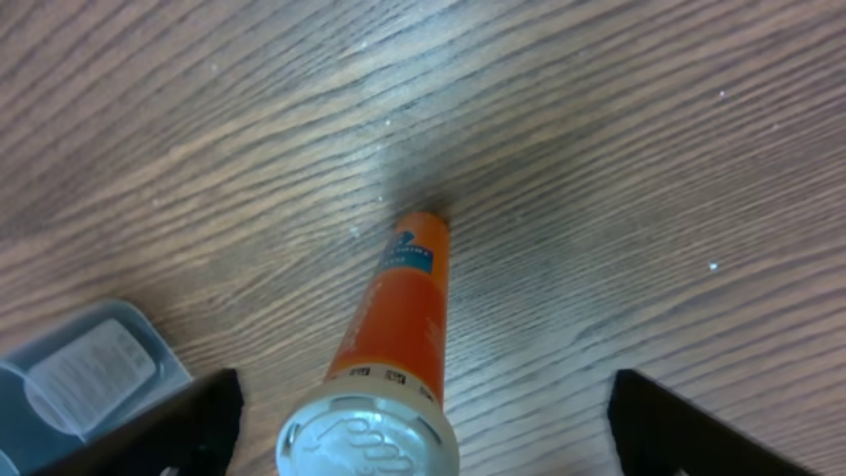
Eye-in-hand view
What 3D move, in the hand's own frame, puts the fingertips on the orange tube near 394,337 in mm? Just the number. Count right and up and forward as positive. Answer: (-6, 9, 8)
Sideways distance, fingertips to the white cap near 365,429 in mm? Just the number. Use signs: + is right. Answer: -9
